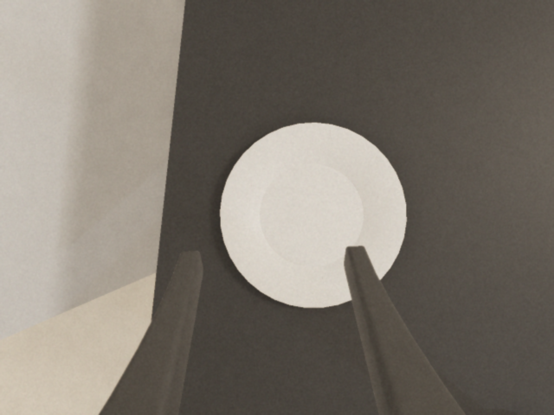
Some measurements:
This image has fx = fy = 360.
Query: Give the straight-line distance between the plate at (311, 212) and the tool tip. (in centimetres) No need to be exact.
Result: Looks like 30 cm.
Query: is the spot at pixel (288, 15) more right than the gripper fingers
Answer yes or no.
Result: Yes
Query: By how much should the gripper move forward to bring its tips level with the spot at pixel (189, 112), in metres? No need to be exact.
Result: 0.34 m or so.
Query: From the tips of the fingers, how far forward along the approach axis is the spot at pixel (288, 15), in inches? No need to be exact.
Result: 15 in ahead.
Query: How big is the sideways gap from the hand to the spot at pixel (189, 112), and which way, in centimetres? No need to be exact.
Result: 10 cm left, more or less.
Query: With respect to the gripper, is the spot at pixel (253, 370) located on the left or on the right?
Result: For the spot at pixel (253, 370), it's left.
